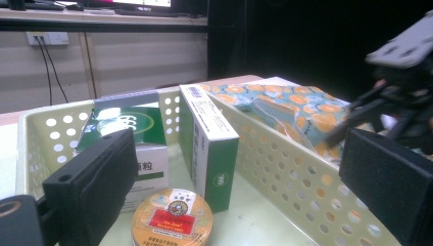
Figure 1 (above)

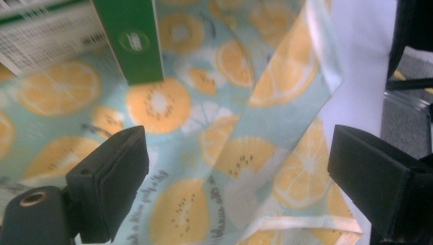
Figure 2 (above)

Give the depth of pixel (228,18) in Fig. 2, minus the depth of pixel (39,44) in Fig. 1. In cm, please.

-93.1 centimeters

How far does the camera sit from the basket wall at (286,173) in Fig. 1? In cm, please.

About 22.6 centimeters

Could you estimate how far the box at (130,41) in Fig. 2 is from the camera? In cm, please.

About 13.0 centimeters

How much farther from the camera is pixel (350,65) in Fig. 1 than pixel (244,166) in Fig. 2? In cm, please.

74.1 centimeters

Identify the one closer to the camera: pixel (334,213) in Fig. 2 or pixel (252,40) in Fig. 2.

Pixel (334,213) in Fig. 2

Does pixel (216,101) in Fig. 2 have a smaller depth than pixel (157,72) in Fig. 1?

Yes

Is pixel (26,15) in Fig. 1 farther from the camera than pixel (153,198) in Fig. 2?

Yes

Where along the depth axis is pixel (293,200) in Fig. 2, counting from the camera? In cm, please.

About 15.0 centimeters

